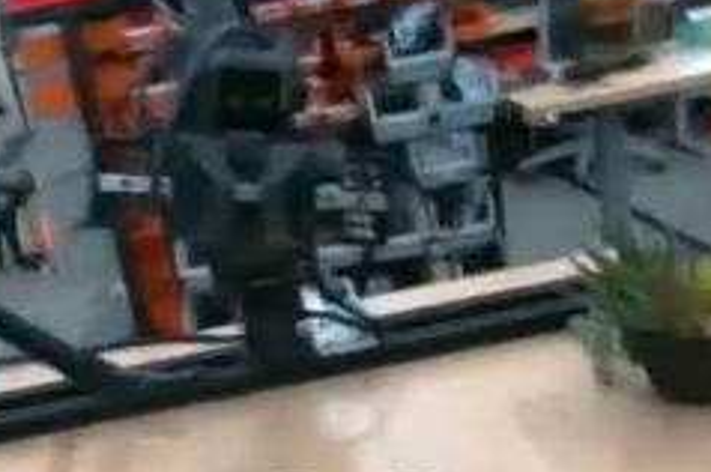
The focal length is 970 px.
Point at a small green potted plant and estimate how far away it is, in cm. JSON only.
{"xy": [685, 306], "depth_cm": 61.1}
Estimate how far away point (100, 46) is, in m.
2.56
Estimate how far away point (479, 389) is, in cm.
73.1
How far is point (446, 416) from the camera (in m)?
0.70
